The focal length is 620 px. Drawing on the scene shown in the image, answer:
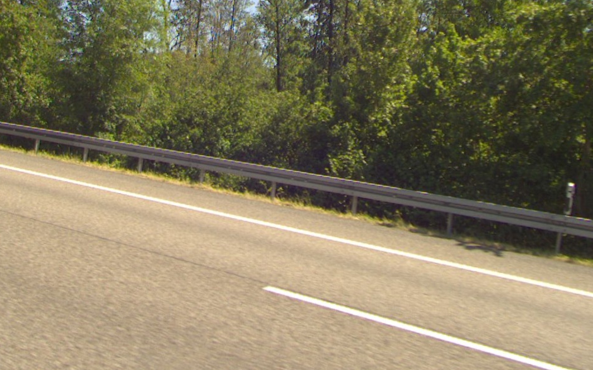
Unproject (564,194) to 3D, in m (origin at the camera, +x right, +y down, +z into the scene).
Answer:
(5.65, 0.16, 13.99)

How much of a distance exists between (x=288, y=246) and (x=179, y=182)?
7.82 meters

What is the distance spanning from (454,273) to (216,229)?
332 centimetres

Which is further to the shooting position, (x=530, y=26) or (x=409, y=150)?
(x=409, y=150)

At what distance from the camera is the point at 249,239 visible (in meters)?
8.66

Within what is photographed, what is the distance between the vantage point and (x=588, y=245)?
45.3ft

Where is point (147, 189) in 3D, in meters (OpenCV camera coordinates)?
(-3.16, 0.11, 12.99)

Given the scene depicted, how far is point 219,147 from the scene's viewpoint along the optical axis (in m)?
18.5

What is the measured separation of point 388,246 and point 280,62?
5026cm

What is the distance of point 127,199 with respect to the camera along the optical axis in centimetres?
1108

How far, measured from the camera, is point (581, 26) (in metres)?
13.3

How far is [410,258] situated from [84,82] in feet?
51.2

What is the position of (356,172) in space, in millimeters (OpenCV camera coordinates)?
(1481, -309, 15966)

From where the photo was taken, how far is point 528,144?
1426 cm

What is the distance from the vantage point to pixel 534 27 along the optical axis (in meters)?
13.6

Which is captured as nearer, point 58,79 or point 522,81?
point 522,81

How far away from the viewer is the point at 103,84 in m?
21.9

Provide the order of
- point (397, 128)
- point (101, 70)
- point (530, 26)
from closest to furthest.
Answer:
point (530, 26) < point (397, 128) < point (101, 70)

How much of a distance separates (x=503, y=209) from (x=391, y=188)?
3793 mm

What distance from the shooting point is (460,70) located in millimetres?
15083

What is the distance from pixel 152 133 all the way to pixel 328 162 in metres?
6.44

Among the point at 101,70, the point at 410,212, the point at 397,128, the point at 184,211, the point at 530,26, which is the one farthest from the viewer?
the point at 101,70

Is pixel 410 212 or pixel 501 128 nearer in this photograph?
pixel 410 212
